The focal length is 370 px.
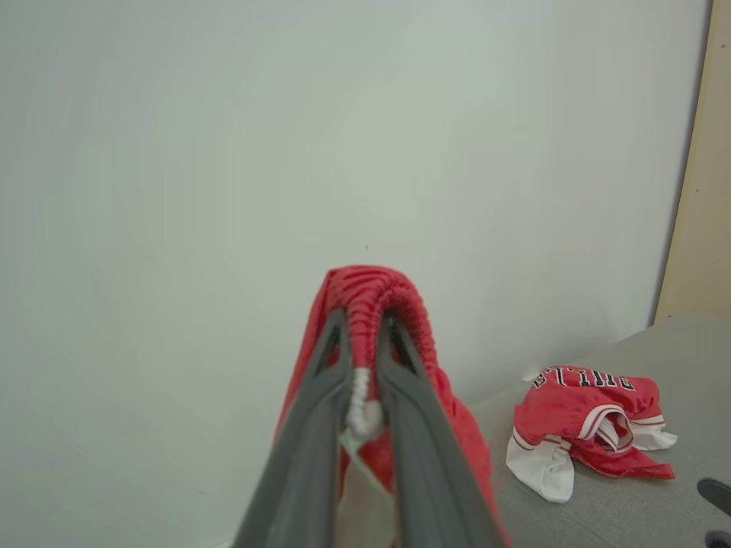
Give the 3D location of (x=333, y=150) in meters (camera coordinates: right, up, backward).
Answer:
(-0.054, 0.208, -0.632)

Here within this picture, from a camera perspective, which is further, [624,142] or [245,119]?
[624,142]

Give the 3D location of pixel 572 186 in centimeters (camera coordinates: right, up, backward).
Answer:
(56.7, 23.8, -103.1)

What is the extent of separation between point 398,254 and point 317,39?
0.392 metres

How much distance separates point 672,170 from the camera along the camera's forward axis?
1.378m

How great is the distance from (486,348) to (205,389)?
68.7 cm

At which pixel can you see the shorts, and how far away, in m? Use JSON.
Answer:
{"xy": [365, 301], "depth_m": 0.093}

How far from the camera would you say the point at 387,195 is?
0.710 m

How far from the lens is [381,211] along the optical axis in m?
0.706

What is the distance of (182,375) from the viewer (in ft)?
1.829

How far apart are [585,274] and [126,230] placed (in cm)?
121.1

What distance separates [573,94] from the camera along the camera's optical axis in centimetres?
95.7

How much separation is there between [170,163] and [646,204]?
148.2 centimetres

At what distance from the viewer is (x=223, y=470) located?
0.622 metres

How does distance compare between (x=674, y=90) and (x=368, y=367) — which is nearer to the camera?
(x=368, y=367)

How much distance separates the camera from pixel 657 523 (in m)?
0.401

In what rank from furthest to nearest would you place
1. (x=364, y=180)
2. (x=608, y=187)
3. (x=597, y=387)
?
(x=608, y=187), (x=364, y=180), (x=597, y=387)

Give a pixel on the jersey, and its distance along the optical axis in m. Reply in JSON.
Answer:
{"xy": [587, 418], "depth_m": 0.464}

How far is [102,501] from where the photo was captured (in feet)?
1.706
